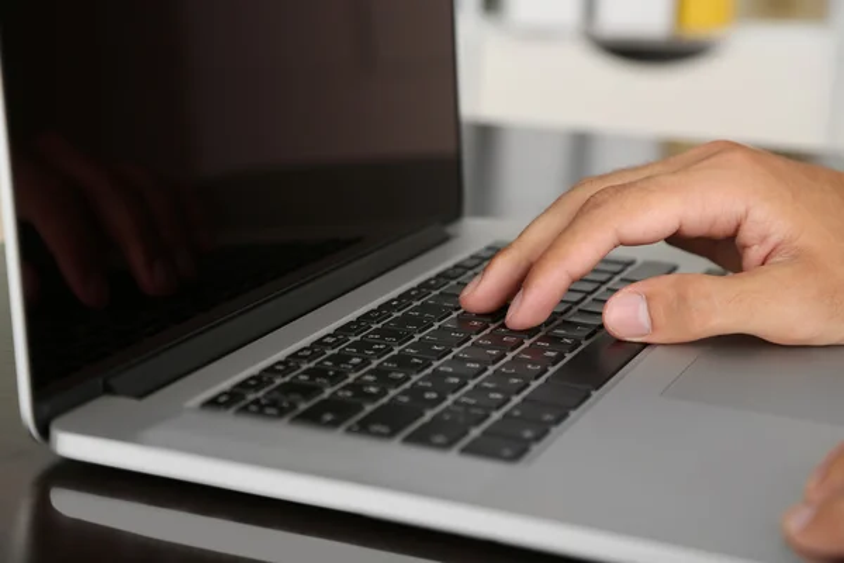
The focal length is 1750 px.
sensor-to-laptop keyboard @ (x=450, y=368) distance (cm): 65
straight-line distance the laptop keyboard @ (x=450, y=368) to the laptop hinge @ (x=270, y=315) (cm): 9
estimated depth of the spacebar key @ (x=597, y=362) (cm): 66
